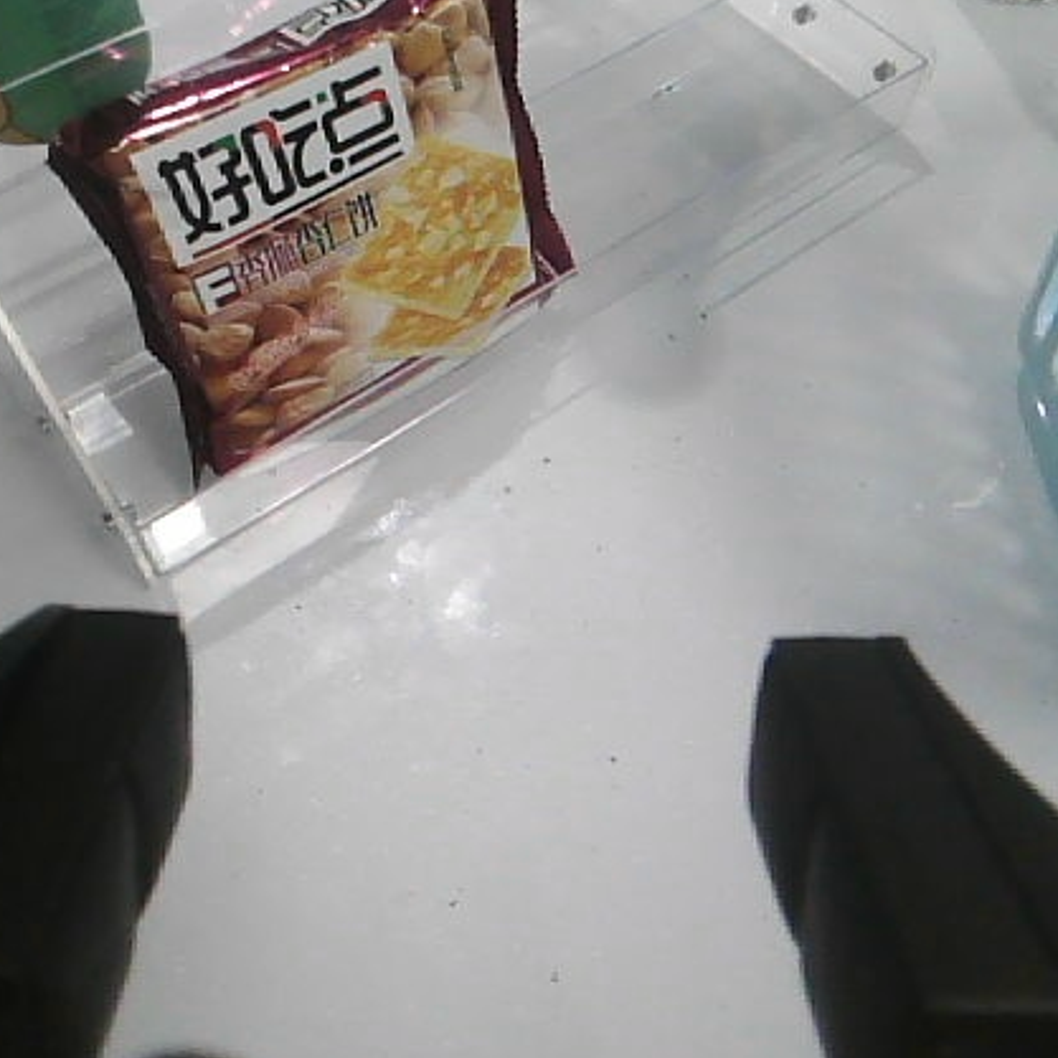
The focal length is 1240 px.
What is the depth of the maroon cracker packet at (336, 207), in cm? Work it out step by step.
Real size ≈ 13.2 cm
Opposite edges: (136, 302), (527, 118)
Size in the image = √((527 − 136)² + (302 − 118)²) = 432 px
Depth = focal length × real size / size in the image = 1240 × 13.2 / 432 = 37.9 cm
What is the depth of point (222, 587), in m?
0.38
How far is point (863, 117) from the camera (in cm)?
50.6
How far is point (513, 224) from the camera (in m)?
0.40
